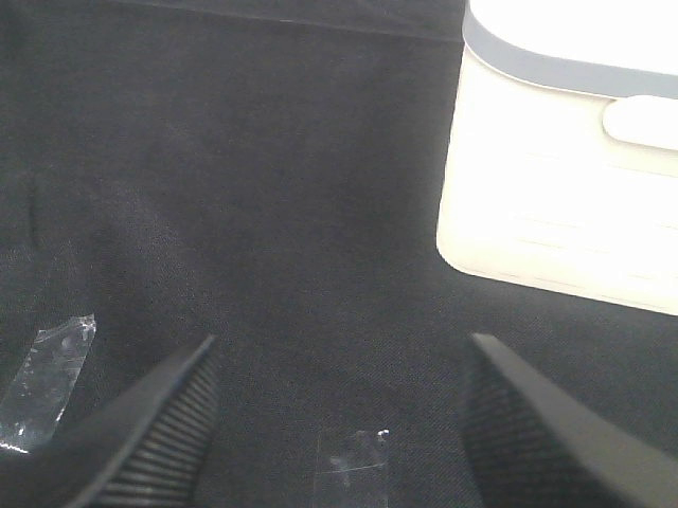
| point (76,122) observed depth | 53.0 centimetres |
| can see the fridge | no |
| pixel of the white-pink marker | no white-pink marker in view |
| depth of point (305,225) | 45.4 centimetres |
